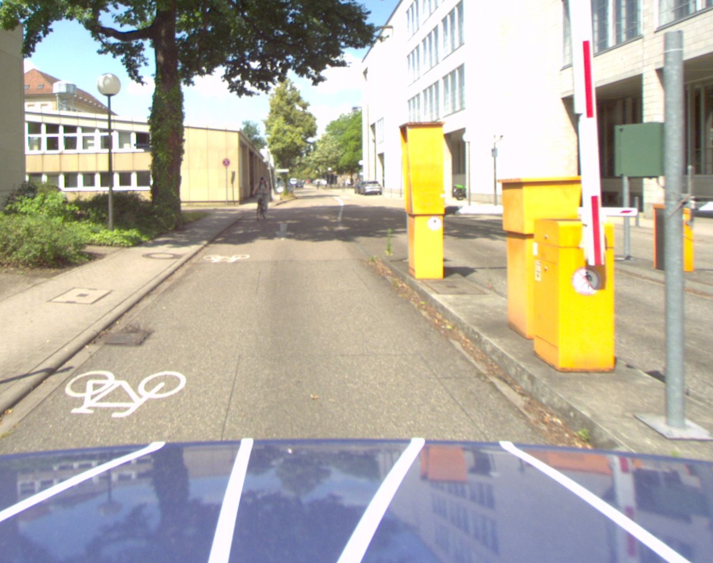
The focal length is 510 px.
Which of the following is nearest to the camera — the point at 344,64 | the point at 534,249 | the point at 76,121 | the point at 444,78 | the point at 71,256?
the point at 534,249

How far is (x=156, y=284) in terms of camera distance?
7.61m

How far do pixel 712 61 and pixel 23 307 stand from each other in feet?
64.0

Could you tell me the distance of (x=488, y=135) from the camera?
99.1ft

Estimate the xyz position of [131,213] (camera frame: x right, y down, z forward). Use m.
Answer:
(-6.03, -1.70, 12.46)

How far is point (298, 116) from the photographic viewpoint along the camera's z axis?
44.3 m

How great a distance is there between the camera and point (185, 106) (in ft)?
44.4

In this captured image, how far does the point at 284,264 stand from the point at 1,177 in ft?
45.4

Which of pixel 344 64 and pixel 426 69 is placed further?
pixel 426 69

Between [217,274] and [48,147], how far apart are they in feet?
92.4

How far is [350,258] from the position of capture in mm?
9735

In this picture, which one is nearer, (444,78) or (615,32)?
(615,32)

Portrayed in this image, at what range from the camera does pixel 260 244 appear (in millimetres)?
12554

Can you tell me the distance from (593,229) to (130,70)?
17286mm

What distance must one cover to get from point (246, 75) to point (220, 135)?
13.5 m

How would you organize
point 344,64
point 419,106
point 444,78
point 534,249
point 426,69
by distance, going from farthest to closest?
point 419,106, point 426,69, point 444,78, point 344,64, point 534,249

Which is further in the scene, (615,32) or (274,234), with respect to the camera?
(615,32)

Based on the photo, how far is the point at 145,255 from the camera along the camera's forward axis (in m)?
10.1

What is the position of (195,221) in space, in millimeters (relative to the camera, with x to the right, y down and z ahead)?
(-6263, -2210, 18458)

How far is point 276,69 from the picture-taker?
61.1 feet

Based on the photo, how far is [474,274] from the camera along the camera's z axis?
27.6ft

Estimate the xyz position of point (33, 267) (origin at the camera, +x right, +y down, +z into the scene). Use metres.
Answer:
(-5.17, -0.13, 7.29)

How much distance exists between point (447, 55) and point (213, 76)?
857 inches
